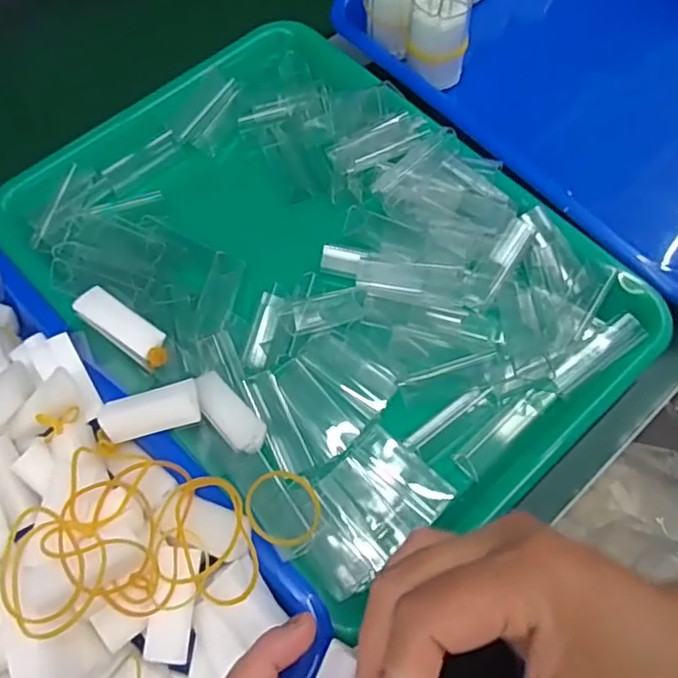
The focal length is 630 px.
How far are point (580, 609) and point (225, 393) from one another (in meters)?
0.192

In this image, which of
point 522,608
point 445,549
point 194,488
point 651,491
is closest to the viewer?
point 522,608

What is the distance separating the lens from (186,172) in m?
0.412

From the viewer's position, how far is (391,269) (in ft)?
1.178

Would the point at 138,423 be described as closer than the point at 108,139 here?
Yes

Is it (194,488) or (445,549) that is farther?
(194,488)

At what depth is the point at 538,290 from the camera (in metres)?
0.350

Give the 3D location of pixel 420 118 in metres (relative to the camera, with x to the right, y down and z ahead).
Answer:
(0.051, -0.138, 0.395)

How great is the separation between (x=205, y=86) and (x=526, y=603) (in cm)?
37.4

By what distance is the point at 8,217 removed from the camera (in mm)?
369

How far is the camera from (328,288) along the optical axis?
1.218 ft

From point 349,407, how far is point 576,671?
175 mm

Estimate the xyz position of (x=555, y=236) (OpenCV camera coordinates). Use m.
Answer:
(0.124, -0.059, 0.362)

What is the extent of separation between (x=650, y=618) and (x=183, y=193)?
34.5cm

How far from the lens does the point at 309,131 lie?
0.415m

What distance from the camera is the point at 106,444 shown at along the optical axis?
0.985ft

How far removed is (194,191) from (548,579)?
0.324 meters

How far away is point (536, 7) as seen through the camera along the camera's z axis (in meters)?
0.535

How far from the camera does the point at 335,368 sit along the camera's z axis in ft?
1.112

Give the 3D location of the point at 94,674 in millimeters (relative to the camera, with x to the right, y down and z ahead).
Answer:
(-101, 139, 256)

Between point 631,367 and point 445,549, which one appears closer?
point 445,549

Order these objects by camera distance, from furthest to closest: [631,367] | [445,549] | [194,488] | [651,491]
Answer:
[651,491], [631,367], [194,488], [445,549]

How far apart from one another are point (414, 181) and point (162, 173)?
166mm
